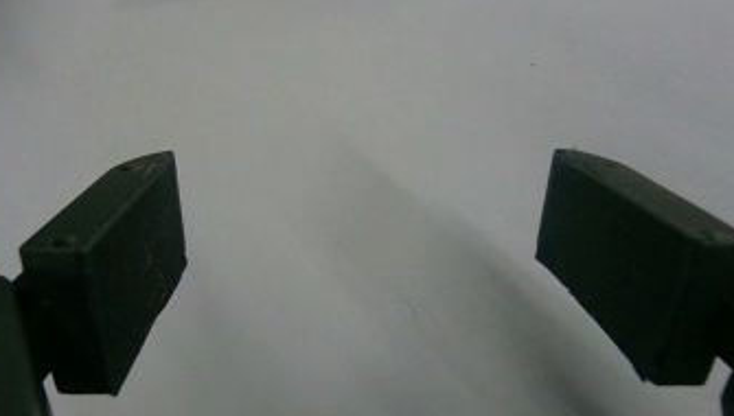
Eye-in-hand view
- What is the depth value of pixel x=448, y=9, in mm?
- I'd say 176 mm.
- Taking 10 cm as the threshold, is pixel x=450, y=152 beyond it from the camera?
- Yes
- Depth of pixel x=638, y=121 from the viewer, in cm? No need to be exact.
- Approximately 14 cm.
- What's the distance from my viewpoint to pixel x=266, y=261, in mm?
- Looks like 149 mm.
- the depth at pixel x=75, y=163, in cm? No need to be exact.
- The depth is 19 cm.
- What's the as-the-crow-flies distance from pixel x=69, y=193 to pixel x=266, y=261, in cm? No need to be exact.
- I get 10 cm.
